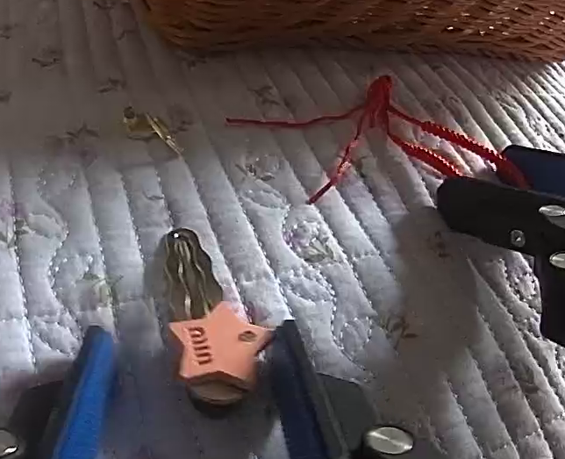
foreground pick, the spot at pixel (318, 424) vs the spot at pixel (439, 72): The spot at pixel (318, 424)
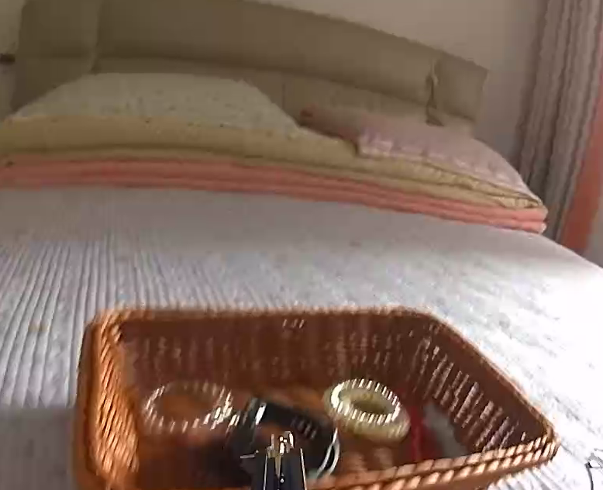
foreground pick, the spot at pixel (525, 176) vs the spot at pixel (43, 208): The spot at pixel (43, 208)
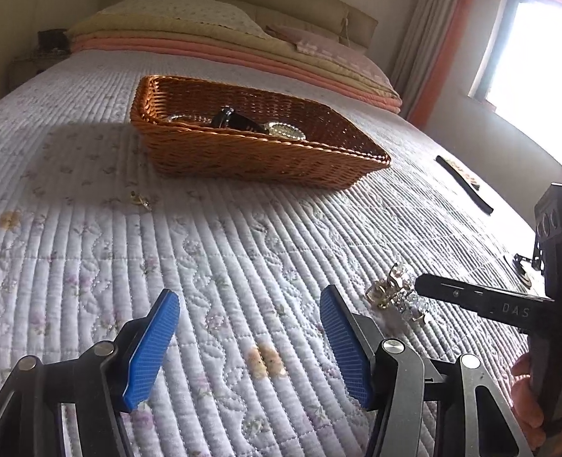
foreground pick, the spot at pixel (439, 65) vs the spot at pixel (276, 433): The spot at pixel (276, 433)
